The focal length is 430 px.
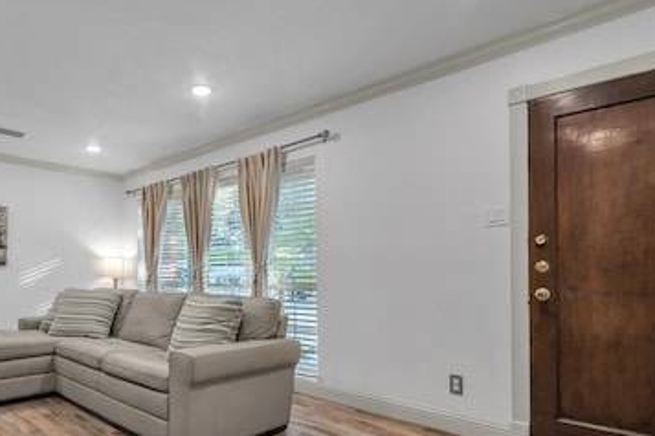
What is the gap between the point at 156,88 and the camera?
126 inches

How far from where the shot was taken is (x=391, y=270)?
130 inches

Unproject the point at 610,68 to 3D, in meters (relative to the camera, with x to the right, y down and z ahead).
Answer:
(1.39, -0.74, 2.79)

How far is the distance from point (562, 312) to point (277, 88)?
2359 millimetres

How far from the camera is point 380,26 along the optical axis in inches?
108

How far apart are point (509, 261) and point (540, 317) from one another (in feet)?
1.18

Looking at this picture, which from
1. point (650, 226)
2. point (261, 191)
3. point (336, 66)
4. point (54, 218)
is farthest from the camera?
point (54, 218)

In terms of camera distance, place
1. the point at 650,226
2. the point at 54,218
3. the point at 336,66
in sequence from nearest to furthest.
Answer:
the point at 650,226
the point at 336,66
the point at 54,218

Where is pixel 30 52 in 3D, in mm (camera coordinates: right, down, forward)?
(-1879, -1057, 2505)

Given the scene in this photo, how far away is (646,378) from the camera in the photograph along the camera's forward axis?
2.53m

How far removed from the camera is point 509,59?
10.1ft

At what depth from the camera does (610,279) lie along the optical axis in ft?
8.75

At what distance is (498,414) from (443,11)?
2318 millimetres

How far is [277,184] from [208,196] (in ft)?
3.12

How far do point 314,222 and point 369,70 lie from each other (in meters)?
1.21

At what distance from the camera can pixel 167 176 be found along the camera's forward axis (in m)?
4.98

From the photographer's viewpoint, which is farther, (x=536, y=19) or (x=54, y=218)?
(x=54, y=218)

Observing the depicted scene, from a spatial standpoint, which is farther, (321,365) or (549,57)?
(321,365)

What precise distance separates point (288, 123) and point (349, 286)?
1565 millimetres

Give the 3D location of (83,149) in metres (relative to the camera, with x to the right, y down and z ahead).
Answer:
(-2.70, -0.77, 4.40)

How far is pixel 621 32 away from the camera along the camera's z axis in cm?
281

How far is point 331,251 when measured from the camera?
11.8 feet
